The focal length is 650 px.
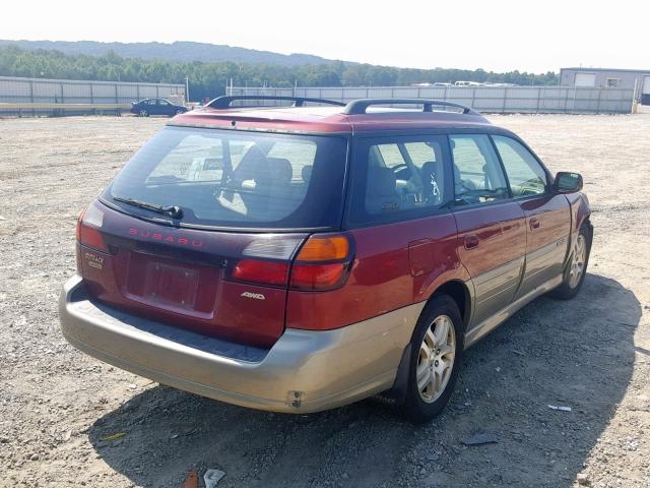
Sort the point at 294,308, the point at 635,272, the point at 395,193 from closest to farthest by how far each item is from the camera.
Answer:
1. the point at 294,308
2. the point at 395,193
3. the point at 635,272

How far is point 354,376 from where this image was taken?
326 cm

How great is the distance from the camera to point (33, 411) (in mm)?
3959

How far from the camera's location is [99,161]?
17.3 m

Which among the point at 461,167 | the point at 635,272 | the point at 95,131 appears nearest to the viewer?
the point at 461,167

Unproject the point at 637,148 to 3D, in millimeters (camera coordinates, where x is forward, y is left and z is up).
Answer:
(24188, -11607, 3529)

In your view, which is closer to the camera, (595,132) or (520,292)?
(520,292)

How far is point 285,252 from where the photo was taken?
3.10 metres

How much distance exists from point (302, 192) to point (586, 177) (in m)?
13.8

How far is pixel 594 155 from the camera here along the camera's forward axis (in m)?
21.3

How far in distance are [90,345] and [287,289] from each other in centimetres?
131

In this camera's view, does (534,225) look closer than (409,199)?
No

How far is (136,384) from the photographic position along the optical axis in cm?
436

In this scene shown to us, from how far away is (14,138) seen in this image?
79.6ft

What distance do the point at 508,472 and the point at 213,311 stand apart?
1.79 meters

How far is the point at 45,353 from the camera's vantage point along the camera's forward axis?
4.78 meters

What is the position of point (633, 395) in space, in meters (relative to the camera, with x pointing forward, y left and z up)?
(4.41, -2.09, -1.03)

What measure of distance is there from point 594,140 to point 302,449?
27.4m

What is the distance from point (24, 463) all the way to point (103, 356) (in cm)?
66

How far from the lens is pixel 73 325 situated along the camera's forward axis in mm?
3719

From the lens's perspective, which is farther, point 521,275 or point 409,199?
point 521,275

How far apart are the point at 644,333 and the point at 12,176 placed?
1282 cm

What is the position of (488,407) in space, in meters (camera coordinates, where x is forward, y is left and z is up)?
(4.20, -1.05, -1.05)
